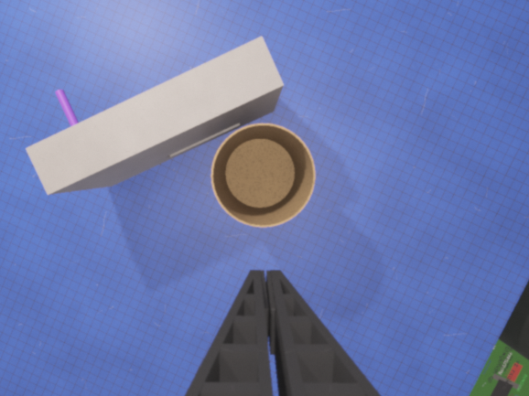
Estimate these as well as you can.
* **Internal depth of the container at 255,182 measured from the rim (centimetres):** 10 centimeters
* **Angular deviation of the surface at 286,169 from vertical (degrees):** 90 degrees
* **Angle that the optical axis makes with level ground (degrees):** 85 degrees
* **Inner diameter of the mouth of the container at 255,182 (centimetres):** 7 centimeters
